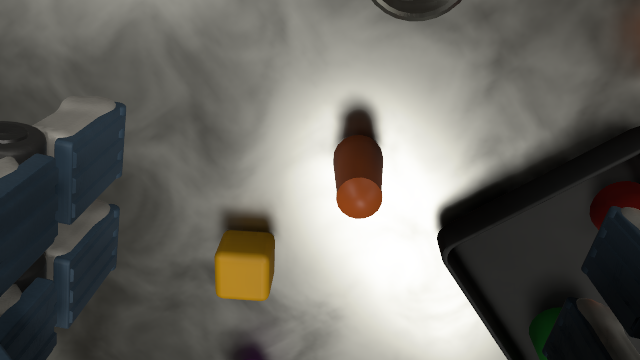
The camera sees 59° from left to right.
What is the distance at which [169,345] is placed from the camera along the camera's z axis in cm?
41.4

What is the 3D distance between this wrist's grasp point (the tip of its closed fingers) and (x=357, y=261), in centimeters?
23.1

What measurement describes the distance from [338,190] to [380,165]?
0.038 meters

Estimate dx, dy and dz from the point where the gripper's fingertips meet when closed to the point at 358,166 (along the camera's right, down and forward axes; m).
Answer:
(0.012, -0.022, 0.154)

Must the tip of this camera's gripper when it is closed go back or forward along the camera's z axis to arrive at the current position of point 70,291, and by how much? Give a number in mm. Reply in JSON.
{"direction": "back", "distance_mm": 22}

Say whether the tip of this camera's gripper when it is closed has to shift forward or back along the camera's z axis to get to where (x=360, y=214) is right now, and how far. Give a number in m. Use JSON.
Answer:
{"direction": "forward", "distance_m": 0.147}

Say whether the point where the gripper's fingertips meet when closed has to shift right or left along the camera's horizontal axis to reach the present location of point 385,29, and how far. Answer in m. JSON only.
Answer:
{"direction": "right", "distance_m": 0.028}

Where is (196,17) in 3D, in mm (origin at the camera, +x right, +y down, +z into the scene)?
(-68, -90, 316)

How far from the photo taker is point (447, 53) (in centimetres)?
31.7

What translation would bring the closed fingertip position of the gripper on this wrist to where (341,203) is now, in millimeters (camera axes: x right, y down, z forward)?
(3, -3, 147)

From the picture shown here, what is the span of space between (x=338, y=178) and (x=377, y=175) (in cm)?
2.1

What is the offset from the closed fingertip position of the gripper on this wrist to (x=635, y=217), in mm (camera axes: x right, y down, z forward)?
(66, -6, -15)

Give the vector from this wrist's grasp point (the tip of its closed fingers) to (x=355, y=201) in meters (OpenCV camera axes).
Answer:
(0.010, -0.004, 0.142)

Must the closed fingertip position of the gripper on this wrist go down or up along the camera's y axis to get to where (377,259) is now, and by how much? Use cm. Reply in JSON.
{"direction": "down", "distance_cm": 3.8}

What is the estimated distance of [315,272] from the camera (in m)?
0.381

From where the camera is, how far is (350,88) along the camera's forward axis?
0.328 meters

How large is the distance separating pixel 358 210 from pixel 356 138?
5.8 cm

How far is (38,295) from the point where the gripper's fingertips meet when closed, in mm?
74

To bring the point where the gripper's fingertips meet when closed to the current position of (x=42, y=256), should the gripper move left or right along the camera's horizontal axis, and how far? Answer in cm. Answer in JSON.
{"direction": "left", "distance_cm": 6.7}

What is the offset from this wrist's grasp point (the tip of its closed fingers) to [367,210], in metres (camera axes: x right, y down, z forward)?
(0.016, 0.001, 0.145)
